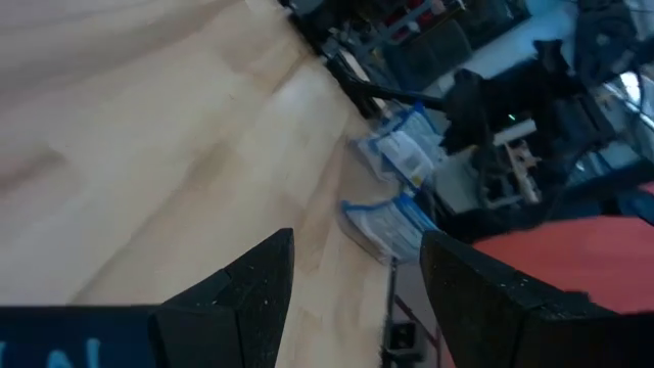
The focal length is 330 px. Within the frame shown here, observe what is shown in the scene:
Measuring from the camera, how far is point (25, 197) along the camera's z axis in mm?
212

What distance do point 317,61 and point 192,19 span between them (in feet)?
0.964

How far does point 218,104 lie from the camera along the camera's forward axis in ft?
1.274

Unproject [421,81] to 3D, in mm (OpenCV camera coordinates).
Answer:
(1022, -1174, 3659)

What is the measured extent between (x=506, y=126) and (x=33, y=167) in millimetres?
508

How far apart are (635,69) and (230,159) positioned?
0.471 meters

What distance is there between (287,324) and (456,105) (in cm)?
37.3

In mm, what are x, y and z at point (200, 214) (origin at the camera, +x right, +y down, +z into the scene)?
(-122, 26, 312)

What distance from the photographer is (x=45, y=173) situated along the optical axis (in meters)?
0.226

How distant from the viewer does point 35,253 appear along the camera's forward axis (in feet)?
0.674

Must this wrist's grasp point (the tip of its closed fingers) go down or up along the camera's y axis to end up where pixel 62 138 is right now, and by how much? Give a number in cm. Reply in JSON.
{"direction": "up", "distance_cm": 5.5}

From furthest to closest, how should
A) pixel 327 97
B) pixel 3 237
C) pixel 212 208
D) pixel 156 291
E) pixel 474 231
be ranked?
pixel 474 231 → pixel 327 97 → pixel 212 208 → pixel 156 291 → pixel 3 237

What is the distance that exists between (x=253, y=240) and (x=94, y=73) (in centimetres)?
20.9

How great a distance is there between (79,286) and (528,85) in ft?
1.700

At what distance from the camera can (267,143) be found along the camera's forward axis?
43.2 cm

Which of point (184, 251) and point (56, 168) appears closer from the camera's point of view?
point (56, 168)

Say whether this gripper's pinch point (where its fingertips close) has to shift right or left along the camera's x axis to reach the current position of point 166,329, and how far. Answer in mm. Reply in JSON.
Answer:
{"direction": "left", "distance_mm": 29}

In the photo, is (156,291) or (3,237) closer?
(3,237)

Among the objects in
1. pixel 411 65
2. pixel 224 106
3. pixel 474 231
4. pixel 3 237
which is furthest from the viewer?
pixel 411 65

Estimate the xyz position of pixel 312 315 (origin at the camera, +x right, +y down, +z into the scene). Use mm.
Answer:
(-20, 146, 376)

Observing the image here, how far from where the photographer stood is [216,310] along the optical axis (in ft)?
0.187

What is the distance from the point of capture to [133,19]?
1.106 ft

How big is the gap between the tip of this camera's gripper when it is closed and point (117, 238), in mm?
218

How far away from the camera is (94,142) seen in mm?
259

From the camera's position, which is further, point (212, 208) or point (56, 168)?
point (212, 208)

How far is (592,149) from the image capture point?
406mm

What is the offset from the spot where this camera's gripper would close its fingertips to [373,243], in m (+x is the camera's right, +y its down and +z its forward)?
(0.059, 0.070, 0.412)
